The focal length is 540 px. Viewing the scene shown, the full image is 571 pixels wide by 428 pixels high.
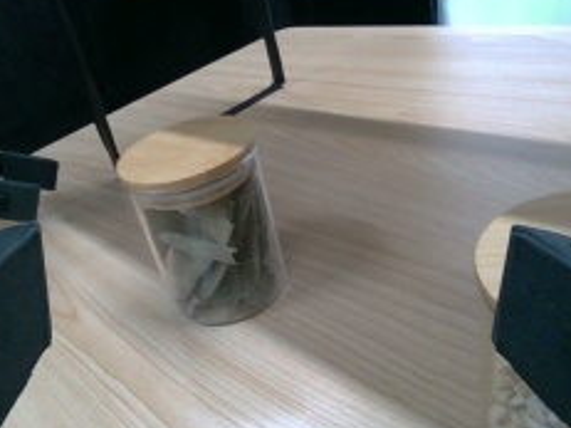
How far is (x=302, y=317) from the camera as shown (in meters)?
0.261

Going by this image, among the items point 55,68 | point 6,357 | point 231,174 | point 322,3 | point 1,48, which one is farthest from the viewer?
point 322,3

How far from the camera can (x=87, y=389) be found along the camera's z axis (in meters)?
0.243

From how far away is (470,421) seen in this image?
0.202 metres

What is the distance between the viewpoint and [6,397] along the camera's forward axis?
7.7 centimetres

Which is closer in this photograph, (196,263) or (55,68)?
(196,263)

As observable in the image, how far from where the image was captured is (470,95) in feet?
1.434

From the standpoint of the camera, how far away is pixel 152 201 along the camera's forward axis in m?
0.230

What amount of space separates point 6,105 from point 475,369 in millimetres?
1246

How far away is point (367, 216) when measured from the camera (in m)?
0.324

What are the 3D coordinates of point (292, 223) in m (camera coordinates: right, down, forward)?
(0.004, 0.006, 0.331)

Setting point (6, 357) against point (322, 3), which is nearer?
point (6, 357)

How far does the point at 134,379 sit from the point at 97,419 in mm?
25

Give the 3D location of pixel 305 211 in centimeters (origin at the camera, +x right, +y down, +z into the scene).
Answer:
(1.1, -0.1, 34.2)

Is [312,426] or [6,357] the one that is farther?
[312,426]

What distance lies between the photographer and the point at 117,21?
1321 mm

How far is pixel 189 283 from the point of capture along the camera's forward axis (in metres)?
0.255

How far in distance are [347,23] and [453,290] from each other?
1565 mm

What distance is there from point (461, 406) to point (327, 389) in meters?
0.051

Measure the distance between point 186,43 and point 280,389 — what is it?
1428 mm

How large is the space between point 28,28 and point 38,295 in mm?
1296

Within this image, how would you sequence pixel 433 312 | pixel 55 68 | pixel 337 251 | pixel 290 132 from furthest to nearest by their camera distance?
1. pixel 55 68
2. pixel 290 132
3. pixel 337 251
4. pixel 433 312

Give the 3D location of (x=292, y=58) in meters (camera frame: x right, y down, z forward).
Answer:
(0.007, -0.177, 0.618)
